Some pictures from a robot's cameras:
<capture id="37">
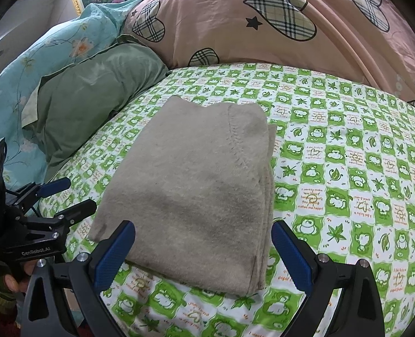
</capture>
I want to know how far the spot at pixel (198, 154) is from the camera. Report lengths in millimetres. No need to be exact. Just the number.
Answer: 211
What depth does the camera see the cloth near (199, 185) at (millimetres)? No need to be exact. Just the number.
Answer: 184
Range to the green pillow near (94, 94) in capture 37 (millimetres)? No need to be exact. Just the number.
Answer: 415
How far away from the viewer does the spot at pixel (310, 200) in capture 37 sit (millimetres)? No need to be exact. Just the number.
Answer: 188
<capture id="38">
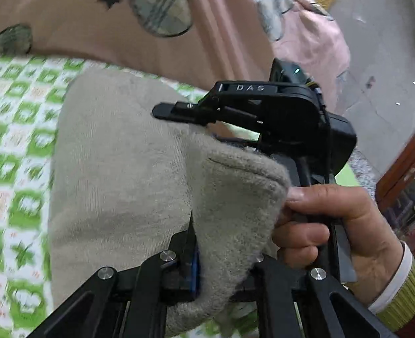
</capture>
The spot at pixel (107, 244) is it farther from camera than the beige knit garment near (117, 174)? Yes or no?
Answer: No
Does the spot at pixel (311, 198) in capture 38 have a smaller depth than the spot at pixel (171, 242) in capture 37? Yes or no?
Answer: Yes
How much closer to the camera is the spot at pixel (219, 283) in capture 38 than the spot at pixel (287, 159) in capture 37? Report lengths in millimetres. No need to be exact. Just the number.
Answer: 181
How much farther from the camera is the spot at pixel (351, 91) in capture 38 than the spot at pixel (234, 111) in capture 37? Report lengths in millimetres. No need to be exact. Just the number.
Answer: 756
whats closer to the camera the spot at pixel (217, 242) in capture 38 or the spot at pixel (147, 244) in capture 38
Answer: spot at pixel (217, 242) in capture 38
